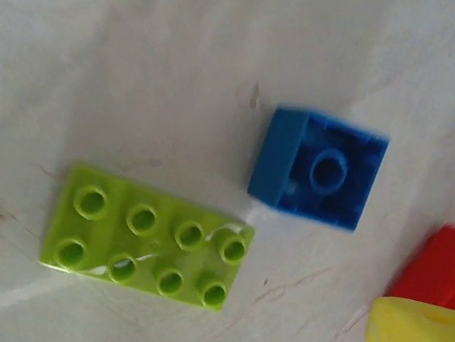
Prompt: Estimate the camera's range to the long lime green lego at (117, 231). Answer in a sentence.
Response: Its depth is about 0.123 meters.

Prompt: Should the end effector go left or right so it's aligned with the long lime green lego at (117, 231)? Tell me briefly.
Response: Hmm, left.

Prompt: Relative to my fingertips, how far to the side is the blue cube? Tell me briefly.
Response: Just about 0.046 meters to the right.

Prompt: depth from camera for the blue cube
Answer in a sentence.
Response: It's roughly 0.131 meters from the lens.

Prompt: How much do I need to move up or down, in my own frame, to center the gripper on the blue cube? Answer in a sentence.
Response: You need 0.015 meters up.

